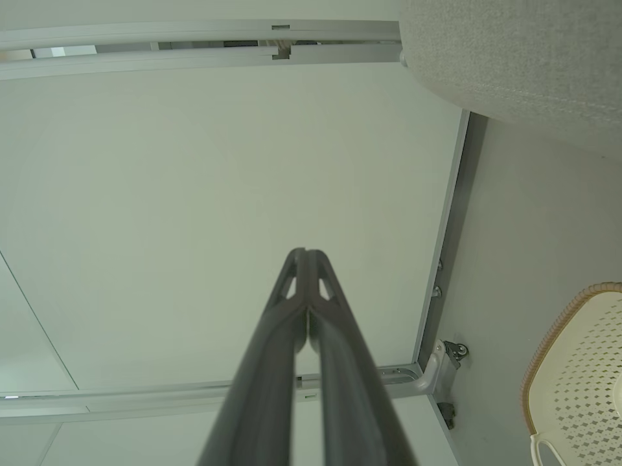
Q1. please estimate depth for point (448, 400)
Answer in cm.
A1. 102.8 cm

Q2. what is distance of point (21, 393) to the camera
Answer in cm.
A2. 101.8 cm

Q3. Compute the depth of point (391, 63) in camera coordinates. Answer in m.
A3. 0.673 m

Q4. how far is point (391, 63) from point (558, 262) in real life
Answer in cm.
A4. 50.7 cm

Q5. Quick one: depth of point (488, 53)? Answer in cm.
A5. 24.1 cm

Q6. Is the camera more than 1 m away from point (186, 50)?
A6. No

